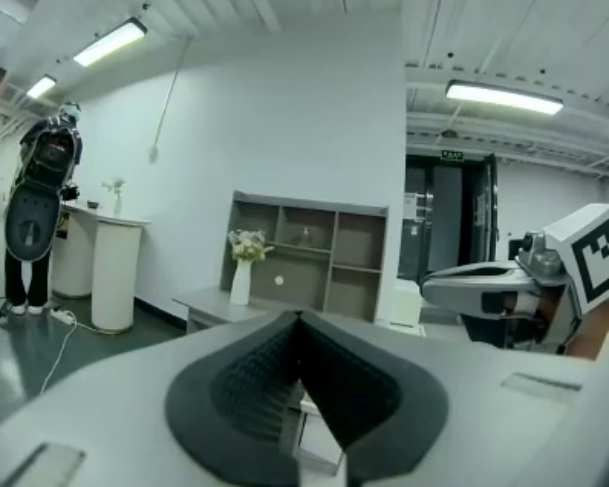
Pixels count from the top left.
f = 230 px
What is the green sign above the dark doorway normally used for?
It shows people where the exit is.
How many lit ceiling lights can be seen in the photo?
There are three lit ceiling lights.
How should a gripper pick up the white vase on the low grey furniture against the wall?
Gently, keeping it upright
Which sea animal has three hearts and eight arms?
The octopus has three hearts and eight arms.
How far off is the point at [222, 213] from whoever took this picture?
1.46m
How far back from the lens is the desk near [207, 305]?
1.05m
